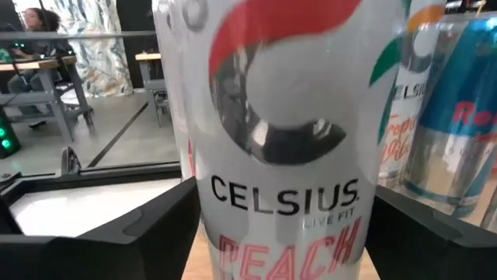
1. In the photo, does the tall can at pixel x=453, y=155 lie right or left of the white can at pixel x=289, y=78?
Right.
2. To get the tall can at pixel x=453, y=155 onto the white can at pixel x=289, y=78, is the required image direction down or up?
Up.
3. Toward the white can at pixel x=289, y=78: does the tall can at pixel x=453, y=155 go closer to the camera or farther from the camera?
Closer.
